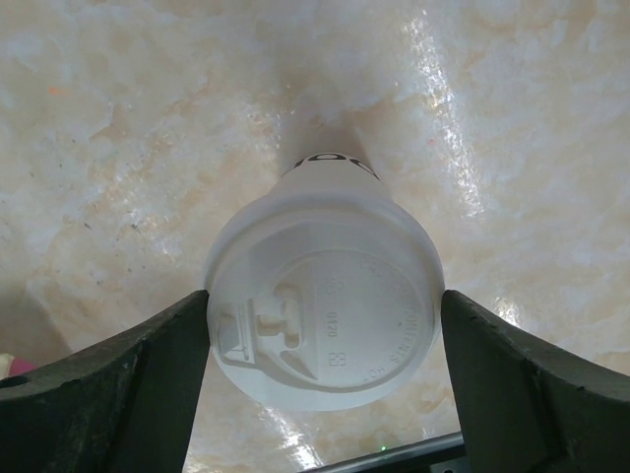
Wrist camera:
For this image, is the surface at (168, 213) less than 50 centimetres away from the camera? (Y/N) Y.
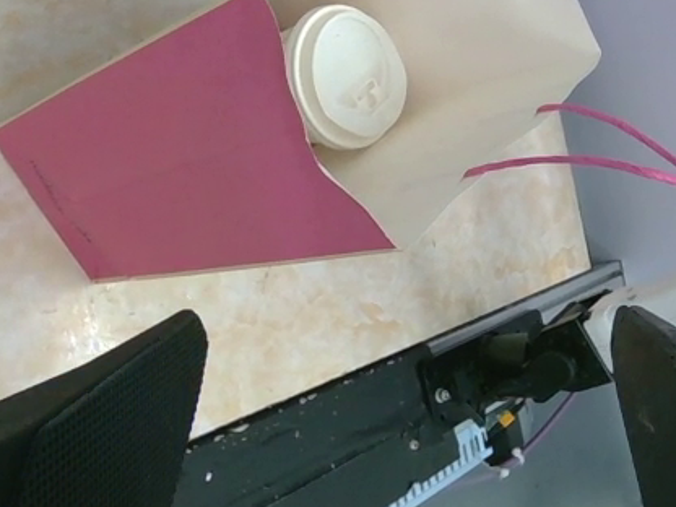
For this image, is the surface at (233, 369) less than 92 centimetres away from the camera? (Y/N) Y.
